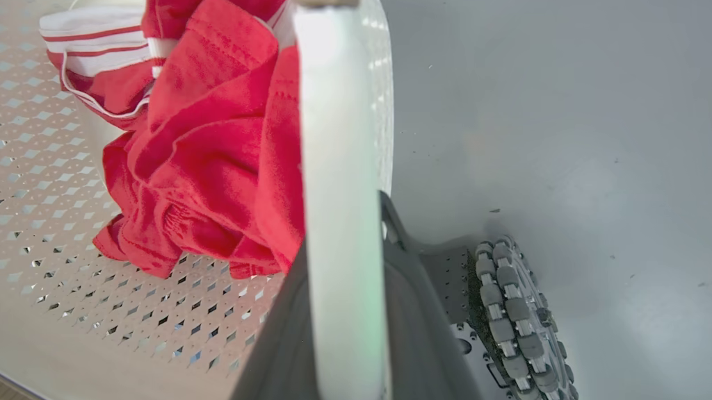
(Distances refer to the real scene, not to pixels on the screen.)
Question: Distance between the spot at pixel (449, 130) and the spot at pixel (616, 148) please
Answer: Approx. 7.2 in

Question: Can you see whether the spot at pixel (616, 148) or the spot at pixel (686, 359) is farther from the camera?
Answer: The spot at pixel (686, 359)

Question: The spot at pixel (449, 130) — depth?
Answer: Approx. 16.5 in

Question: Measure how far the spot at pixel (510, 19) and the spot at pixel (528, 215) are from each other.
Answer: Approx. 9.3 in

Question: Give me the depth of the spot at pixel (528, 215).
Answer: Approx. 17.3 in

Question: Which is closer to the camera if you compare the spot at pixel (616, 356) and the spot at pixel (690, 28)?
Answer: The spot at pixel (690, 28)

